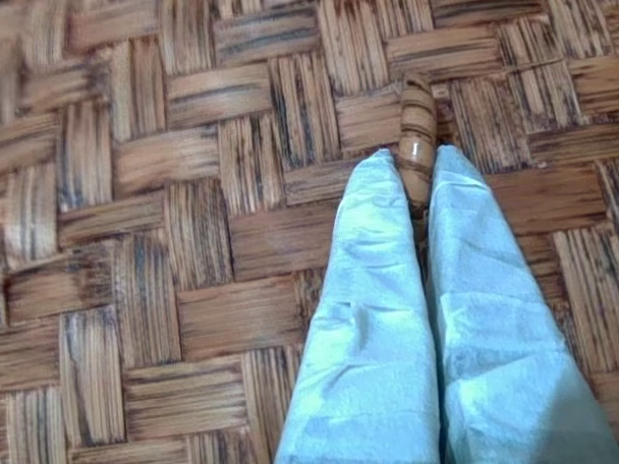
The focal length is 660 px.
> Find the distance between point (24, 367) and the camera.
It's 14.9 cm away.
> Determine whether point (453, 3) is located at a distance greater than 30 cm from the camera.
no
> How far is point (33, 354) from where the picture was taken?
That's 14.9 cm.
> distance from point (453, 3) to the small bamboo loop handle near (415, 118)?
The distance is about 3.4 cm.
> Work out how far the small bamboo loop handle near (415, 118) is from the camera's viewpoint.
Maybe 13.3 cm.
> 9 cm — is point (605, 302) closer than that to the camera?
no
